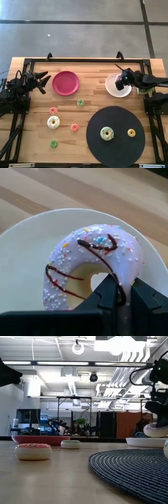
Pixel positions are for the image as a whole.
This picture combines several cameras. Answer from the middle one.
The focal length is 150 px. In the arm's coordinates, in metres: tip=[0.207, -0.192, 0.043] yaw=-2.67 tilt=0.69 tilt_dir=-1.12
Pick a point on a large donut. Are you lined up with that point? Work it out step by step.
Large donut: pixel (95, 261)
Where the gripper would land if it went straight down: (121, 278)
Gap right in the picture ~ -0.018 m
Gap up in the picture ~ 0.007 m
Picture right, in the arm's axes = (cos(yaw), sin(yaw)) = (cos(-2.67), sin(-2.67)) = (-0.891, -0.454)
Picture up, in the arm's axes = (-sin(yaw), cos(yaw)) = (0.454, -0.891)
Move = gap right * picture right + gap up * picture up = -0.018 * (-0.891, -0.454) + 0.007 * (0.454, -0.891) = (0.019, 0.002) m
New position = tip + move = (0.207, -0.192) + (0.019, 0.002) = (0.226, -0.190) m
Length of the move = sqrt(0.019**2 + 0.002**2) = 0.019 m
Lined up (within 0.02 m)? 0.019 < 0.02, so yes
